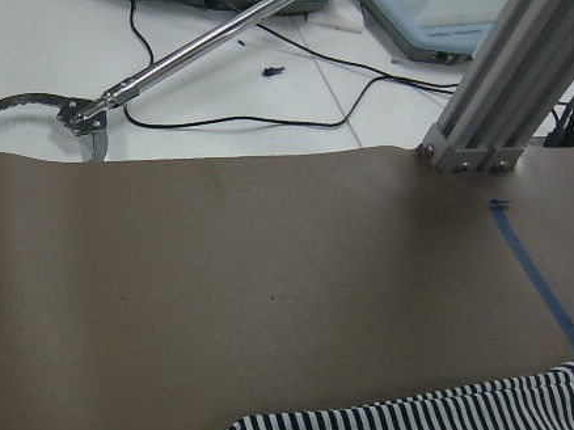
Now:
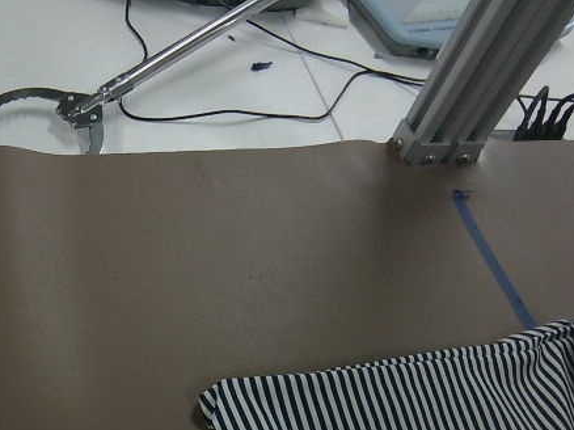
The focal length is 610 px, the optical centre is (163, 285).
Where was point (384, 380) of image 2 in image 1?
[429, 416]
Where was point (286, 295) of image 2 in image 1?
[313, 318]
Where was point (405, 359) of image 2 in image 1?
[451, 392]
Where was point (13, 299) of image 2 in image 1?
[7, 323]
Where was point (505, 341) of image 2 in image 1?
[559, 370]
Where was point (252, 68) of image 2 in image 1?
[263, 74]
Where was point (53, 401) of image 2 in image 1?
out of view
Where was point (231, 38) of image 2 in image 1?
[240, 43]
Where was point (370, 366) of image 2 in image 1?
[412, 400]
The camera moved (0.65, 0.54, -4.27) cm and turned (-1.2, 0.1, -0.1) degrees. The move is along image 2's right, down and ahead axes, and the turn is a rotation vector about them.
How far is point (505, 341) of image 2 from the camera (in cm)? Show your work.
In image 1: (559, 370)
Lens distortion: small
Without the rotation = (559, 370) rotated by (1.2, -0.1, 0.1) degrees = (556, 358)
Disparity in x = 556 - 505 = 51 px
Pixels from centre = 556 - 163 = 393 px
Depth = (focal length · move right - pixels from centre · move ahead) / disparity = (610 · 0.65 - 393 · (-4.27)) / 51 = (396.5 - (-1678.11)) / 51 = 2074.61 / 51 = 40.7 cm
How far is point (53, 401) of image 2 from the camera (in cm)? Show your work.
In image 1: out of view, so can't triangulate
Estimated depth ≈ 34.7 cm
